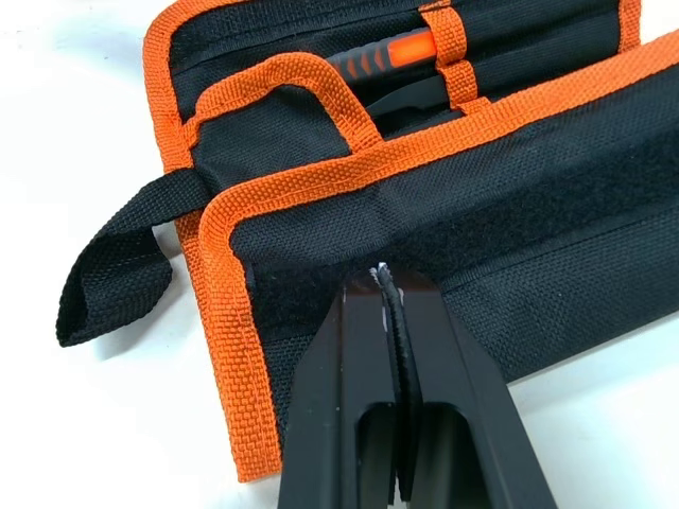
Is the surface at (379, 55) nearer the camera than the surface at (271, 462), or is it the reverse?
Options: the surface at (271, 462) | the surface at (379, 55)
the surface at (271, 462)
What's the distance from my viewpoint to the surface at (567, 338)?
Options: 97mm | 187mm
97mm
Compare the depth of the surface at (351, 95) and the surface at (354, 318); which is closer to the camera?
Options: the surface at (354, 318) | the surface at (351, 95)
the surface at (354, 318)
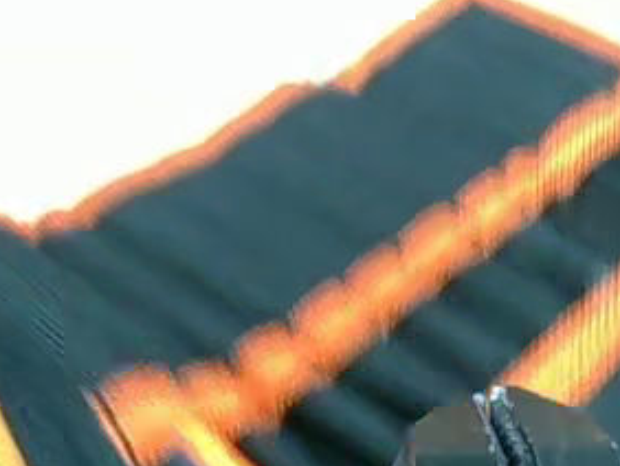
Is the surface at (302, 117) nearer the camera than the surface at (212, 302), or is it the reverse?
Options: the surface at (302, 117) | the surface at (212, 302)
the surface at (212, 302)
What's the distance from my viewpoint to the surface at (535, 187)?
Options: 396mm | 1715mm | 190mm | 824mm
190mm
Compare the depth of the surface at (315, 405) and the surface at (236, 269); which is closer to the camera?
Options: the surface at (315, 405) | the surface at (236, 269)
the surface at (315, 405)
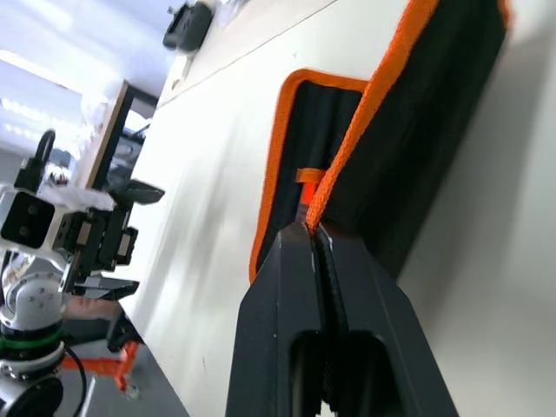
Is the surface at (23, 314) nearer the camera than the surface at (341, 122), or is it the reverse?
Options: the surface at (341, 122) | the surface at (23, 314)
the surface at (341, 122)
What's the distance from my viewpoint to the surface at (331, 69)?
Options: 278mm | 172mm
278mm
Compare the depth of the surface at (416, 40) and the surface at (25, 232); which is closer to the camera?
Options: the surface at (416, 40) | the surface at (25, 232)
the surface at (416, 40)
